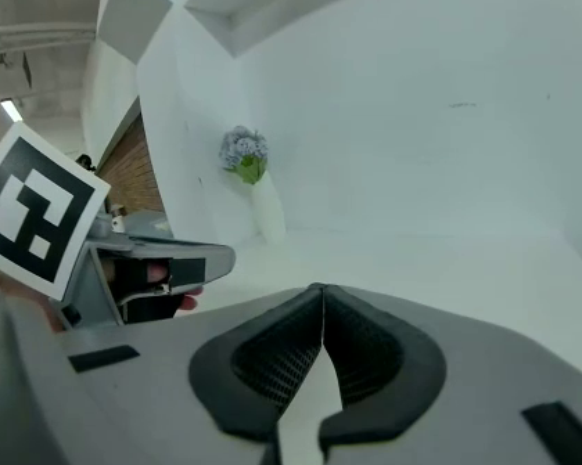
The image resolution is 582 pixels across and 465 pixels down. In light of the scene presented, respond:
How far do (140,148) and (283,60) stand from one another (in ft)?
4.526

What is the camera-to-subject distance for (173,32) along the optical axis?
0.373 metres

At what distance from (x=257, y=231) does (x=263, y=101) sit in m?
0.394

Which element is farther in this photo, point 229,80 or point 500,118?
point 229,80

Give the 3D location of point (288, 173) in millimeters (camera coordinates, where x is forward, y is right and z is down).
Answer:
(580, -9, -166)

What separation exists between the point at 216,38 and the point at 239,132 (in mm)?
343

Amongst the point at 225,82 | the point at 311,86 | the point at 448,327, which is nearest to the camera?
the point at 448,327

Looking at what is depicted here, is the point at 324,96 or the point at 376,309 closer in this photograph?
the point at 376,309

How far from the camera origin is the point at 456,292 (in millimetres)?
277

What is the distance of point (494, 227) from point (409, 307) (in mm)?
439

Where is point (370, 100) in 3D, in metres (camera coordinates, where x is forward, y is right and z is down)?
(0.356, 0.162, -0.273)

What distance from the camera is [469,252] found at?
0.330 metres

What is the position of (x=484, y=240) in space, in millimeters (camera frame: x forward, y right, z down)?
(336, 400, 38)

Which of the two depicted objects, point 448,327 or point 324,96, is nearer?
point 448,327

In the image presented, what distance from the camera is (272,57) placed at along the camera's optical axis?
0.437 meters

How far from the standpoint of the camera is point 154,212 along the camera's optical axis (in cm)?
137.5

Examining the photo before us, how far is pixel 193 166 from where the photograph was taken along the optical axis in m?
0.520

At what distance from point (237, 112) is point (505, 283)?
75.0 cm

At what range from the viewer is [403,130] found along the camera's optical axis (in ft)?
1.139

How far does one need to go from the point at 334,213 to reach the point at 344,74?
350mm

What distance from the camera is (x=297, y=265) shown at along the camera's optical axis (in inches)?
19.55

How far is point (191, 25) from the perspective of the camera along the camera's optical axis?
389 millimetres

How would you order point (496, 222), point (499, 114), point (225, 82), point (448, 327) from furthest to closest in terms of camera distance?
point (225, 82) > point (496, 222) > point (499, 114) > point (448, 327)
